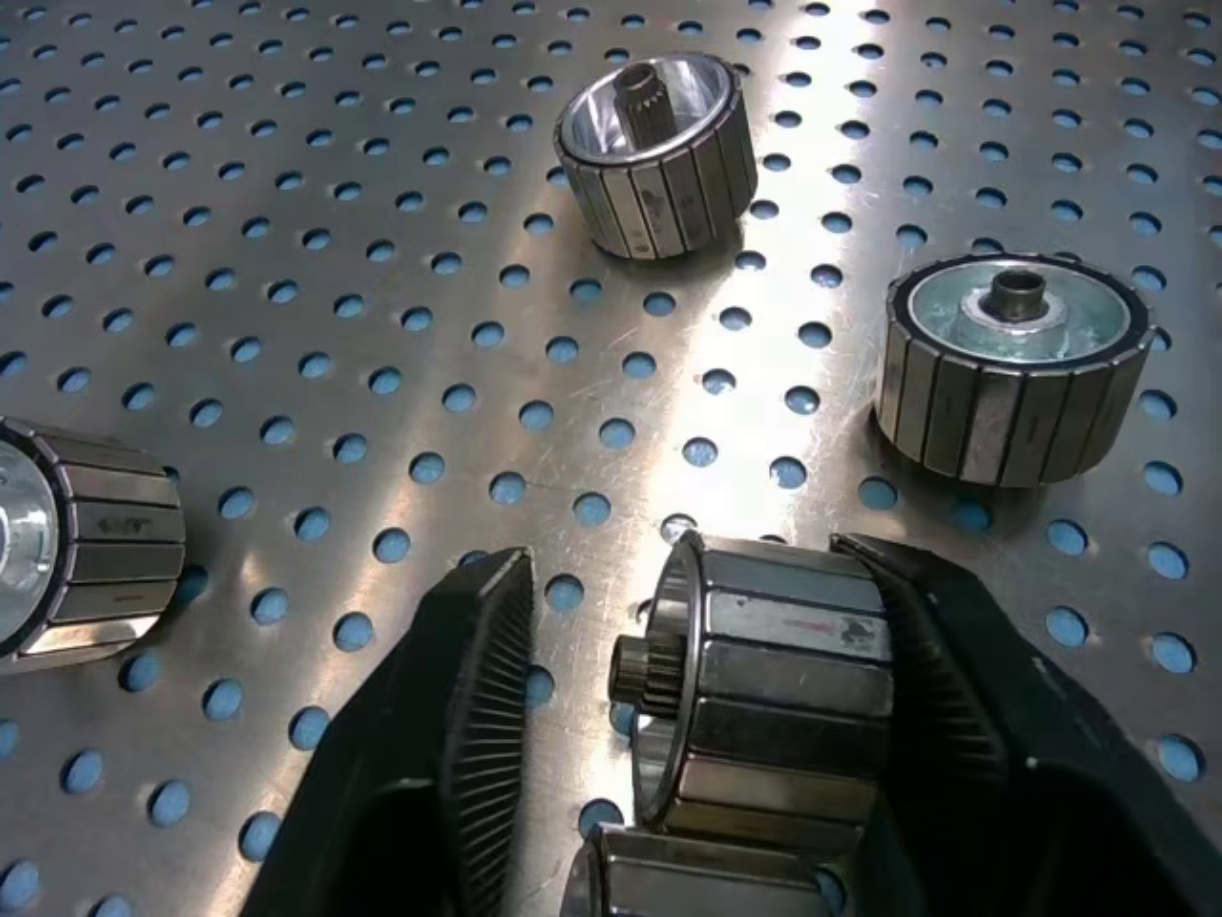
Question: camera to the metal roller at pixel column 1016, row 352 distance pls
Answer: 4.1 in or so.

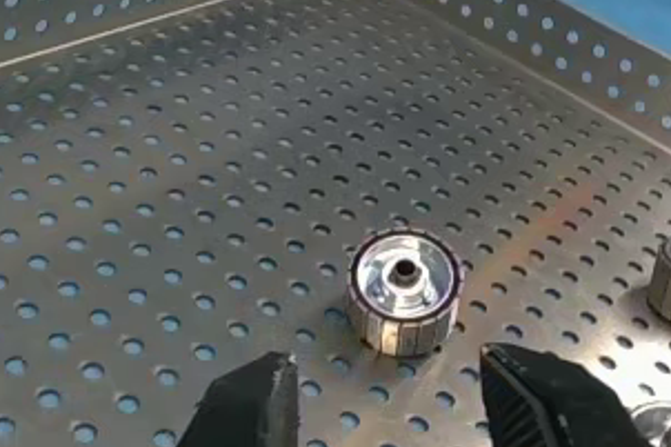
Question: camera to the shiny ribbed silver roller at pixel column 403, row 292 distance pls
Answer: 11.0 in or so.

